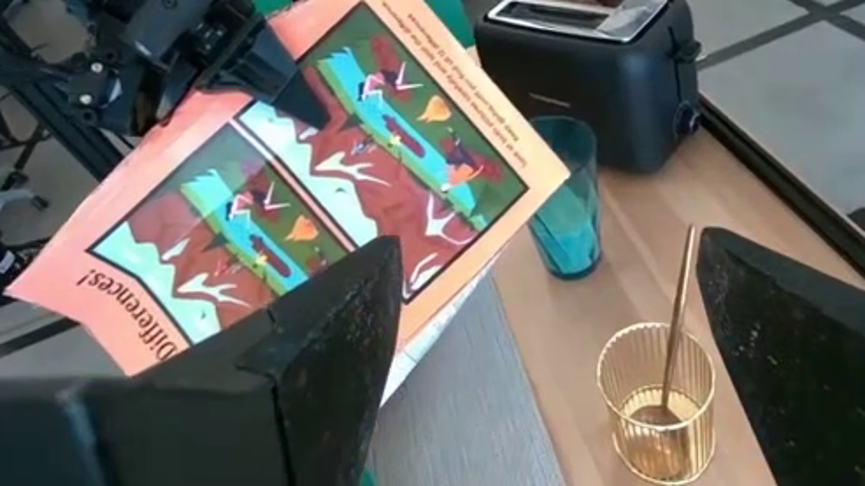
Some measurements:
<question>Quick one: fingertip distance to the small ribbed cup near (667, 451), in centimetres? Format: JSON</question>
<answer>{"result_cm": 37.6}</answer>
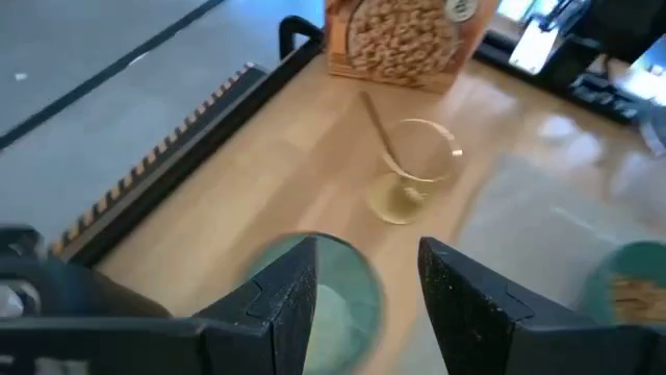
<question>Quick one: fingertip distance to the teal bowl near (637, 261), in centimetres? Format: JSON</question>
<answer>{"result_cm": 42.5}</answer>
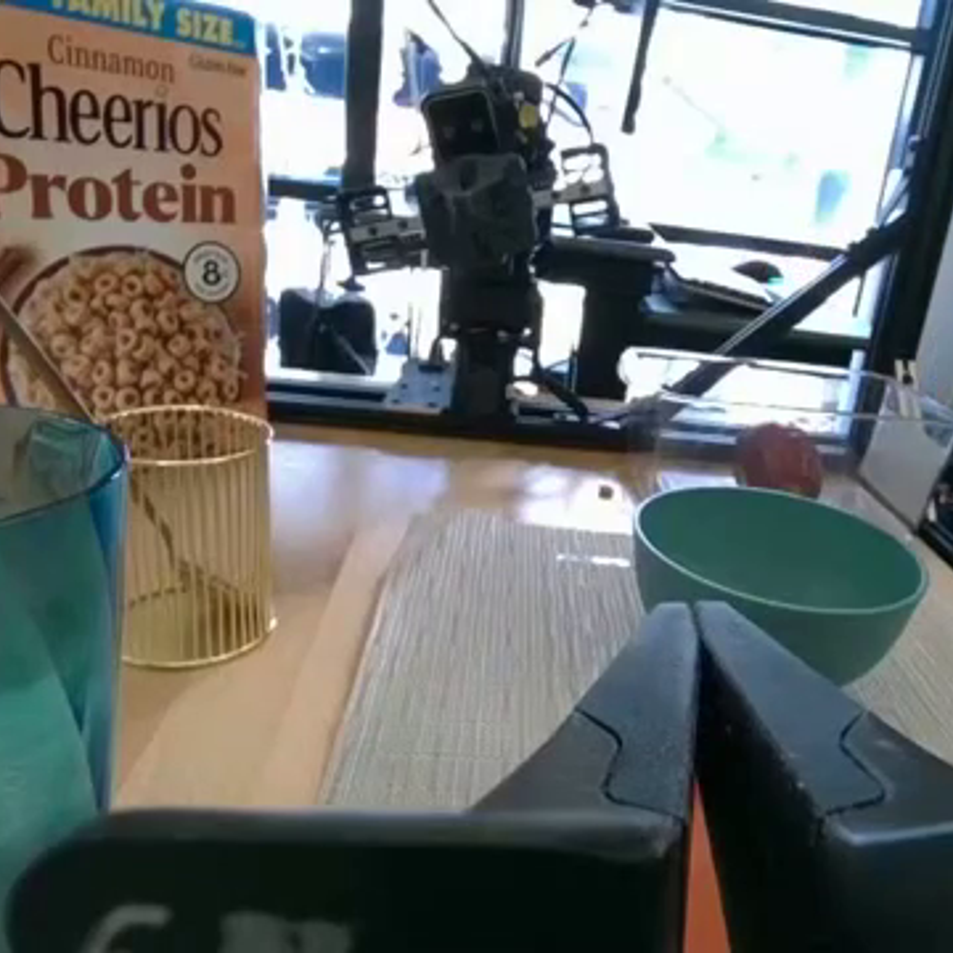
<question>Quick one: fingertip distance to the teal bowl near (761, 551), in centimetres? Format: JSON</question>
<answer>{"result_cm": 41.8}</answer>
